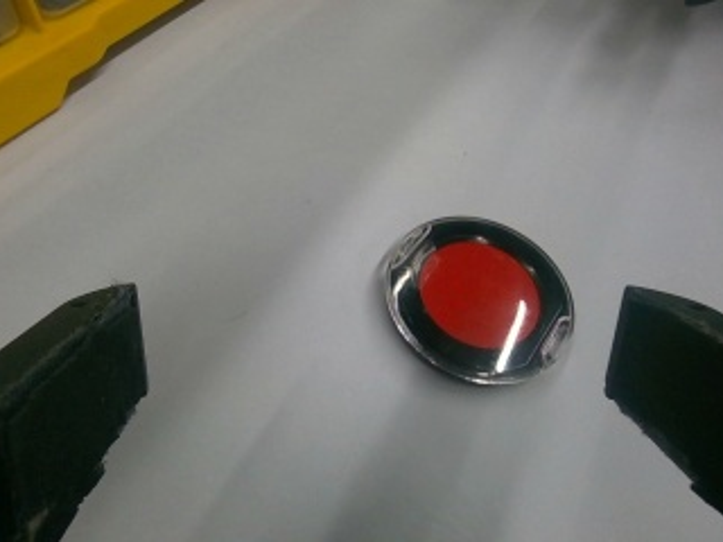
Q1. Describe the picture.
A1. A round, shiny object with a red centre and a black ring lies on a pale surface between two dark gripper jaws, with part of something yellow in the top left corner.

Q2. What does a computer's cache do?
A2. It keeps frequently used data close at hand so it can be accessed faster.

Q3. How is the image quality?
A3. Slightly soft and grainy, with dim lighting.

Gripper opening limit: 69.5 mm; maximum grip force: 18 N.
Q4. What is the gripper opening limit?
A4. 69.5 mm

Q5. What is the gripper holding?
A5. The gripper isn't holding anything; its jaws are open.

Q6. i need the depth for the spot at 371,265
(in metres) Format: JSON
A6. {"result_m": 0.178}

